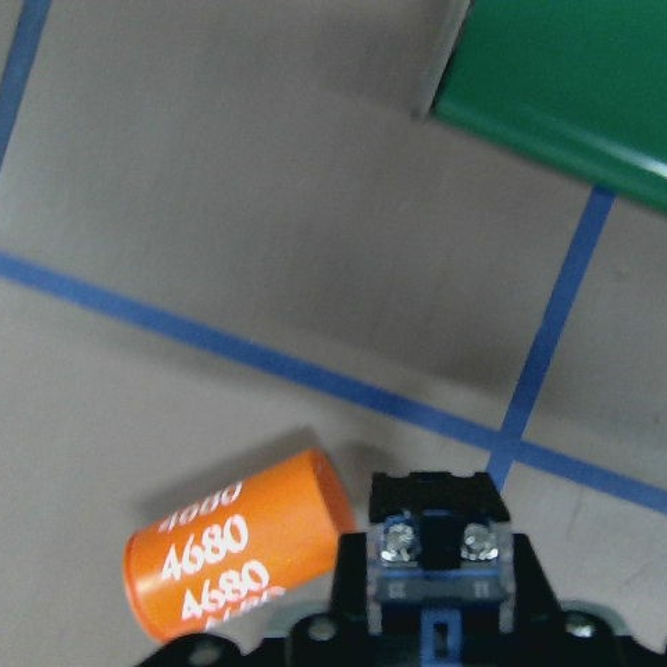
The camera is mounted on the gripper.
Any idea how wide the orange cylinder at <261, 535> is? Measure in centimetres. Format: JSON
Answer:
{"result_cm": 4.4}
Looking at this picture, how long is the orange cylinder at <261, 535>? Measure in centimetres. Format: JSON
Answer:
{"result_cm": 8.6}
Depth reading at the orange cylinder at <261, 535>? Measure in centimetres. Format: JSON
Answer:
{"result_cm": 23.0}
